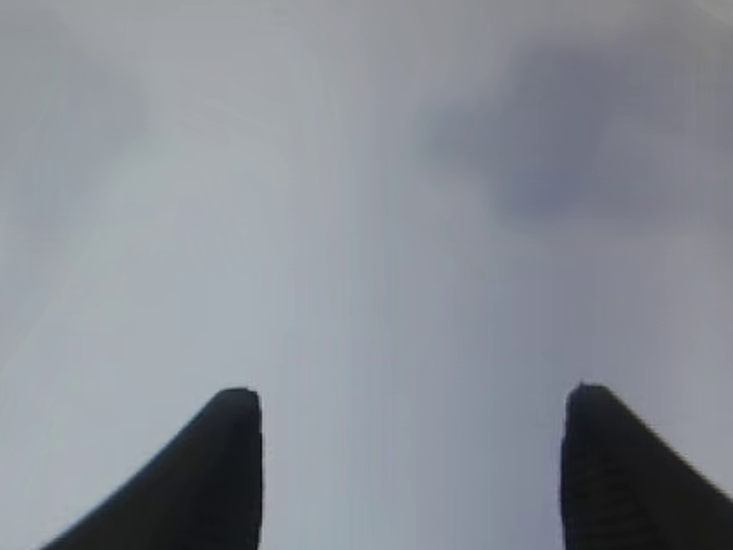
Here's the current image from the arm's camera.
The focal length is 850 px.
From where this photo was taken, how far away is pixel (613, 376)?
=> Pixel (613, 376) lies at roughly 0.316 m from the camera.
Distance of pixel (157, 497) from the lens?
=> Seen from the camera, pixel (157, 497) lies at a depth of 0.090 m.
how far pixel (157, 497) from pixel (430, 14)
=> The distance of pixel (157, 497) from pixel (430, 14) is about 0.254 m.
